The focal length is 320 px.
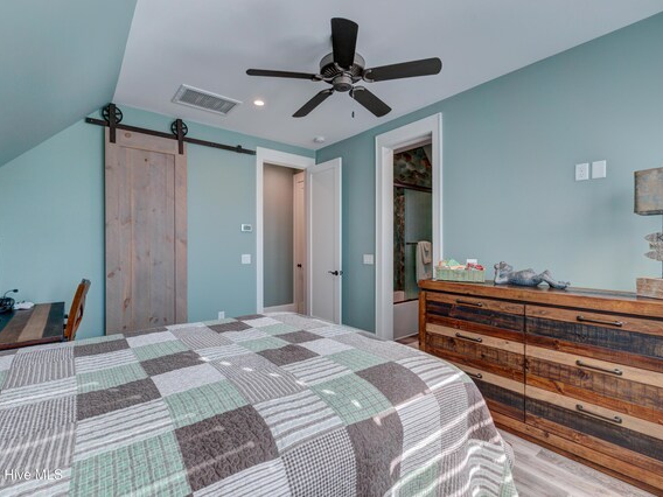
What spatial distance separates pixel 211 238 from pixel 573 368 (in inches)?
136

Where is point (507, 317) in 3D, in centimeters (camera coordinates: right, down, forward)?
(115, 45, 207)

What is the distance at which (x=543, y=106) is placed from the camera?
238 centimetres

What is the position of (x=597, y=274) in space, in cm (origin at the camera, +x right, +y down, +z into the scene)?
(177, 17, 211)

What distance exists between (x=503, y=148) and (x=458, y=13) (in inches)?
45.0

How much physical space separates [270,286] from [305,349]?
413cm

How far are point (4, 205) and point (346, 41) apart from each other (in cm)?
302

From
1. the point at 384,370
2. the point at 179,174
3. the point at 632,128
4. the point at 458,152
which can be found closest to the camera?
the point at 384,370

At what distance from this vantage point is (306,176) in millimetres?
4531

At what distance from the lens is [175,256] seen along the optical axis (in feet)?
11.2

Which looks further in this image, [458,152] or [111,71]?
[458,152]

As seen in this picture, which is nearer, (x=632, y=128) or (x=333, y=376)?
(x=333, y=376)

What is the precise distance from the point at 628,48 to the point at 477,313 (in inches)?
76.0

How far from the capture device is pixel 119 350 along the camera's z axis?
1331mm

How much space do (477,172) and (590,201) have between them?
0.85m

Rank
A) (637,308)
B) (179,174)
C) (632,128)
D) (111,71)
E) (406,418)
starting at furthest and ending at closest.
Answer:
(179,174) → (111,71) → (632,128) → (637,308) → (406,418)

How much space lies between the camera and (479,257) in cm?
275

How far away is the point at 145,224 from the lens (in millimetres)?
3250

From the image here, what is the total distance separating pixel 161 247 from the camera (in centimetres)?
335

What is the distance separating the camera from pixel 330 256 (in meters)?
4.11

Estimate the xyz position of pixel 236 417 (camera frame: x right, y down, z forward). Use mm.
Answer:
(-248, 440, 829)

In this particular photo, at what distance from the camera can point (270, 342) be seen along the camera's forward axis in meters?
1.47

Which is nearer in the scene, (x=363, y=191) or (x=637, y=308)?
(x=637, y=308)
